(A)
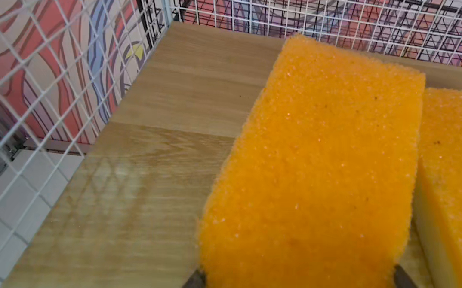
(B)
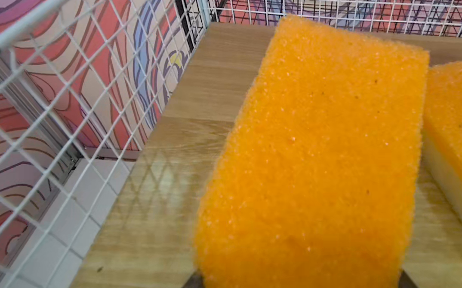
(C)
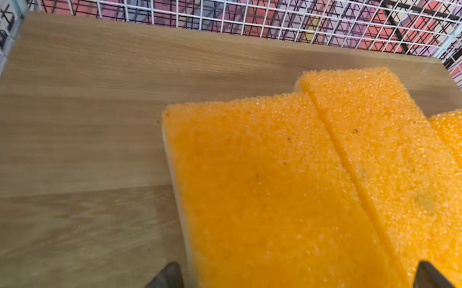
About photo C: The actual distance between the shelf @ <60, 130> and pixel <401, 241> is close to 14.4 centimetres.
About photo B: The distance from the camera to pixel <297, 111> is 9.8 centimetres.
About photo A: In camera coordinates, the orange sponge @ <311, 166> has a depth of 9.6 centimetres.
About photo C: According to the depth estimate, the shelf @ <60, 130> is 13.7 centimetres from the camera.
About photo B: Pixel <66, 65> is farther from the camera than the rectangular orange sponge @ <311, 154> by 51.1 centimetres.
